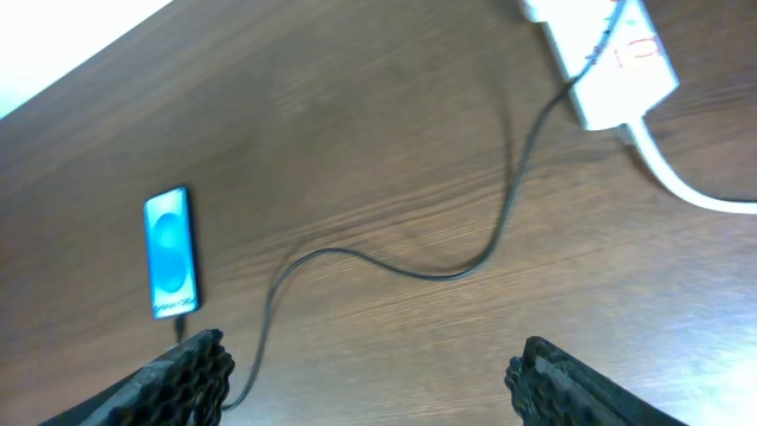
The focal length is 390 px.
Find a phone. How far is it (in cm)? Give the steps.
Location: (174, 295)
Edge pixels: (164, 193), (176, 313)
Apparent size = √((176 - 164)² + (313 - 193)²) = 121 px
Real size ≈ 15.5 cm
Distance from the camera = focal length · real size / apparent size = 390 · 15.5 / 121 = 50.0 cm
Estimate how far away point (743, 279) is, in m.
0.286
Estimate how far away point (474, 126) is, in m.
0.373
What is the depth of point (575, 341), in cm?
32.0
